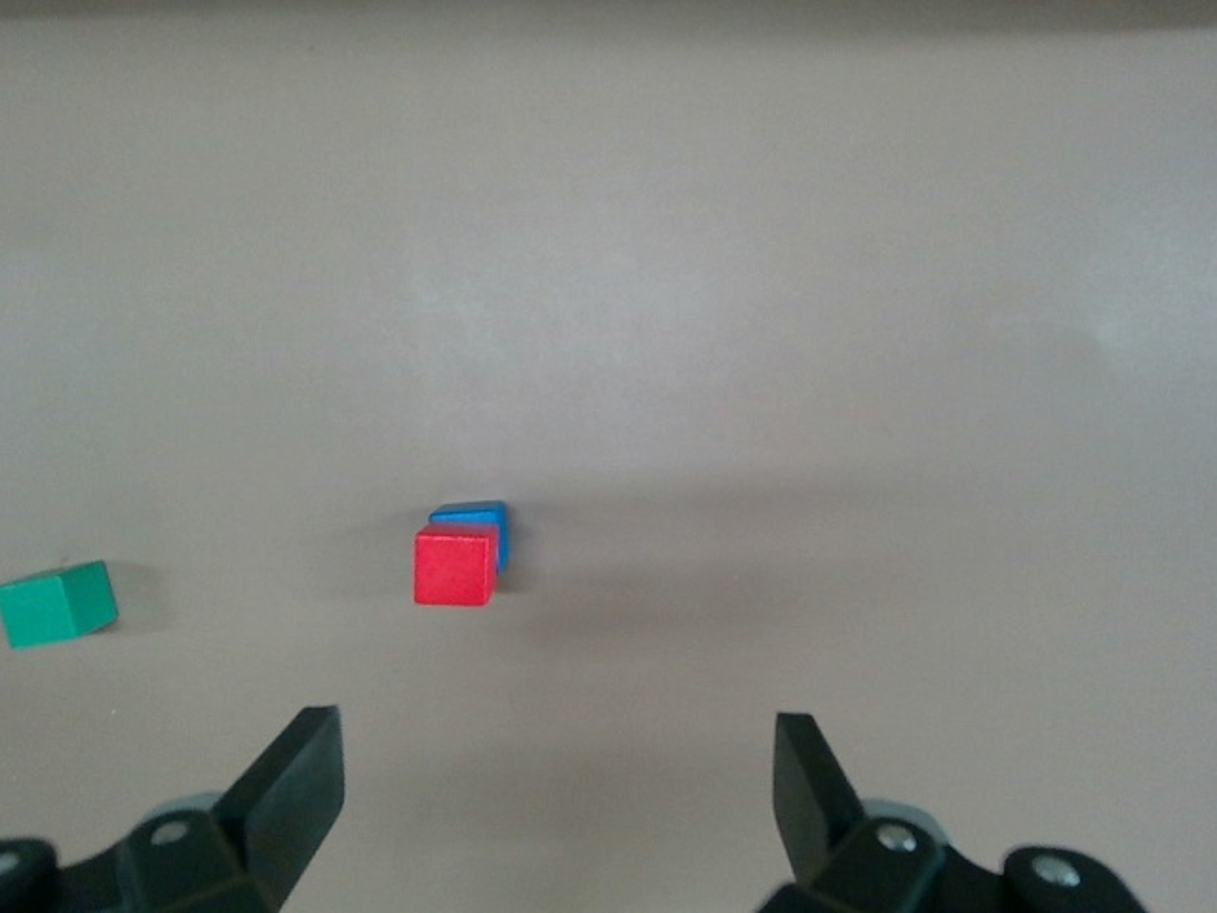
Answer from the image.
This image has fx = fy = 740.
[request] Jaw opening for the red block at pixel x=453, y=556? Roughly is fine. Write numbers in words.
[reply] five centimetres
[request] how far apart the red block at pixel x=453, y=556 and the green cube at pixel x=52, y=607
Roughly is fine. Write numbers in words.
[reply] thirty-one centimetres
